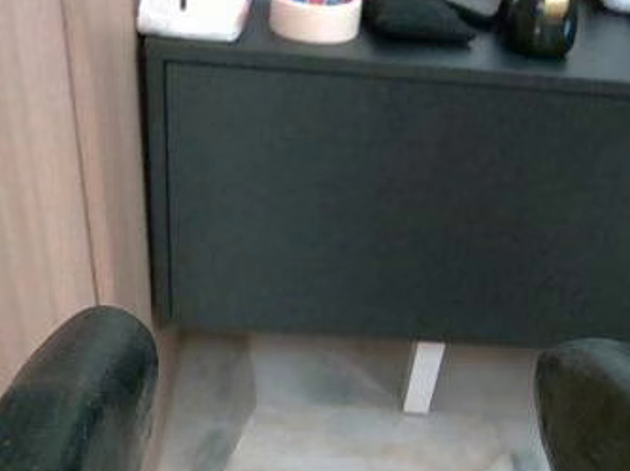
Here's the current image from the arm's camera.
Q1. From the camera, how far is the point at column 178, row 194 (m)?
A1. about 0.83 m

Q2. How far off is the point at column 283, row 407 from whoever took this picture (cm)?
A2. about 114 cm

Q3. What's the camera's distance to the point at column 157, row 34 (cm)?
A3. about 74 cm

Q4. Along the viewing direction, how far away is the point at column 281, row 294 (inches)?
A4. about 36 in

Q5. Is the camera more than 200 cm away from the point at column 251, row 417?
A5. no

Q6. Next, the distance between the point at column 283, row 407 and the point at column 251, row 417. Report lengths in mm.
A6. about 53 mm

